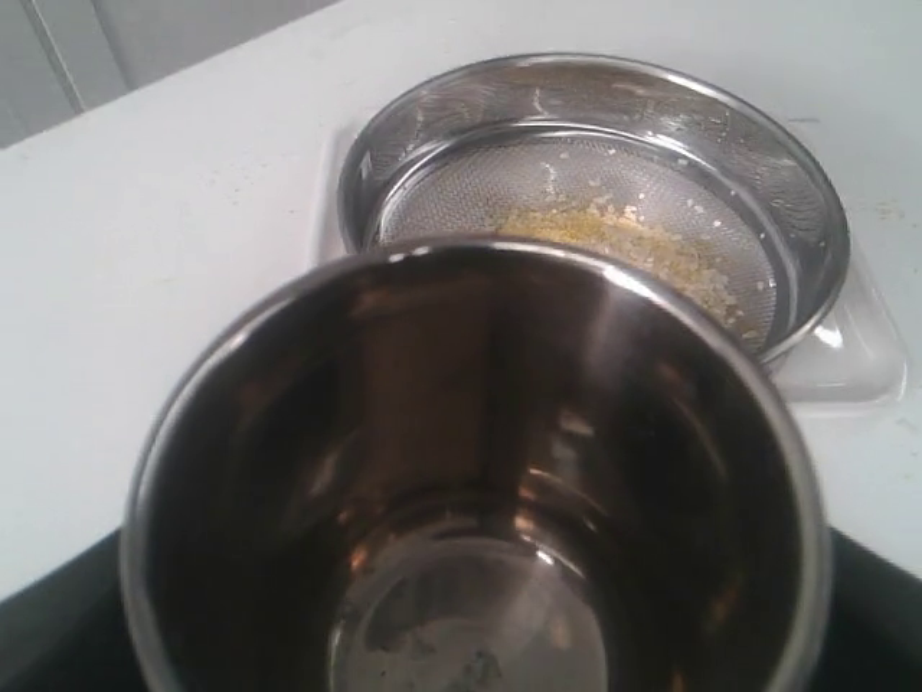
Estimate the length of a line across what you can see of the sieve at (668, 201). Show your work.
Physical size ~ 21.3 cm
Endpoints: (370, 122), (849, 250)
Size in the image = sqrt((849 - 370)**2 + (250 - 122)**2) = 496 px
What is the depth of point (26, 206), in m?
0.381
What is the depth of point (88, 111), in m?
0.445
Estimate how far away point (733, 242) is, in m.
0.346
